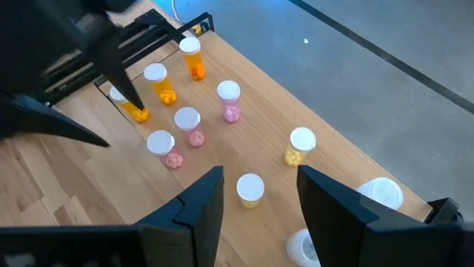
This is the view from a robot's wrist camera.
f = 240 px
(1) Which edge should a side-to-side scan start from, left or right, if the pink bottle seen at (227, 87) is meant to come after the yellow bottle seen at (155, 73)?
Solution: left
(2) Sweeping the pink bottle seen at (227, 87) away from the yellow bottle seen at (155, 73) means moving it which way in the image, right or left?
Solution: right
